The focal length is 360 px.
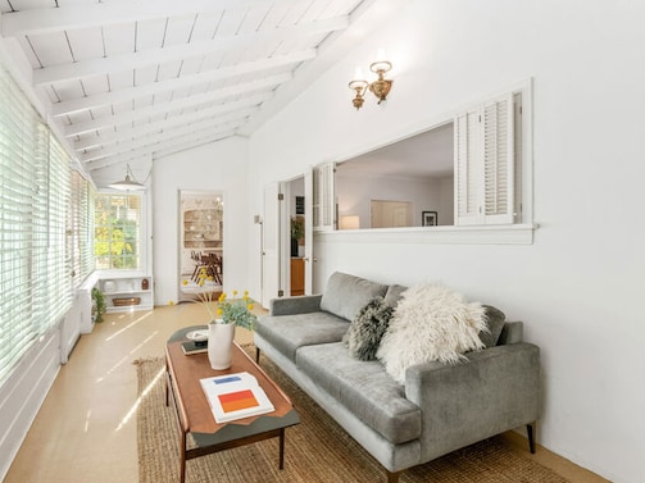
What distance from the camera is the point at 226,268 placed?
6572 millimetres

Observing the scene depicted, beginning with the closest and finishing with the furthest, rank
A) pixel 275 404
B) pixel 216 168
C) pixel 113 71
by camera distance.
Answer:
pixel 275 404 < pixel 113 71 < pixel 216 168

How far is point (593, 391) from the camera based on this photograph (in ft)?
6.44

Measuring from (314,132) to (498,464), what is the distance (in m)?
3.63

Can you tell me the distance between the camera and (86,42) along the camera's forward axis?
212 centimetres

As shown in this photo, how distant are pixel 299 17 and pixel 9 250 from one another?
268 centimetres

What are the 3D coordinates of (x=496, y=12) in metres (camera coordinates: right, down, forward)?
(1.08, -1.43, 2.37)

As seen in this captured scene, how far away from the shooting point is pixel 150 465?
188 cm

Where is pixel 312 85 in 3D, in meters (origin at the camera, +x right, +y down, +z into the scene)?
(-0.14, -1.92, 4.48)

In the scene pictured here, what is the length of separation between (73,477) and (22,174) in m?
1.77

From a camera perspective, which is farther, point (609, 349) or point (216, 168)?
point (216, 168)

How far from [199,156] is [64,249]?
333cm

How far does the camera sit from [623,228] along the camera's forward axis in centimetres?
183

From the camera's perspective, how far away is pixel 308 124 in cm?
457

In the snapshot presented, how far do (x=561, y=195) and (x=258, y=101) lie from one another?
13.1 feet

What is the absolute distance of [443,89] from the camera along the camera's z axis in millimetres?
2737

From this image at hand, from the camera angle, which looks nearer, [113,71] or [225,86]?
[113,71]

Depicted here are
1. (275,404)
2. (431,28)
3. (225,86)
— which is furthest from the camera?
(225,86)

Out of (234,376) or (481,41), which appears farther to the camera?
(481,41)

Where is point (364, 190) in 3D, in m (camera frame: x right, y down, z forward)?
(0.79, -0.99, 7.11)

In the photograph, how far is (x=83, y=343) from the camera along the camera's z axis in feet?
12.7

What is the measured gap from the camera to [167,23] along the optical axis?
2263 millimetres

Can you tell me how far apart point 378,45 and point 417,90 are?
749 millimetres
